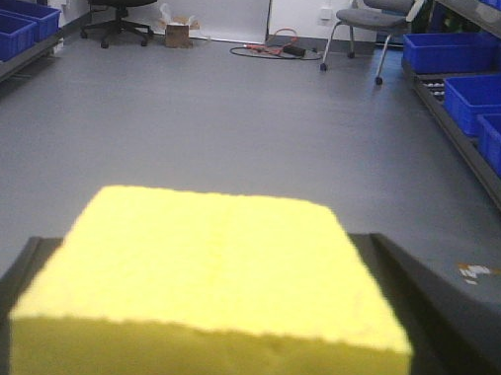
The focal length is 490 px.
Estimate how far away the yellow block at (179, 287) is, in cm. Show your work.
Physical span ≈ 5.9 cm
Edges: (29, 287), (378, 287)
Apparent span = 378 - 29 = 349 px
Distance = focal length * physical span / apparent span = 490 * 5.9 / 349 = 8.3 cm
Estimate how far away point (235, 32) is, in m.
4.359
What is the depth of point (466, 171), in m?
2.206
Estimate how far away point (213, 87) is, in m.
3.193
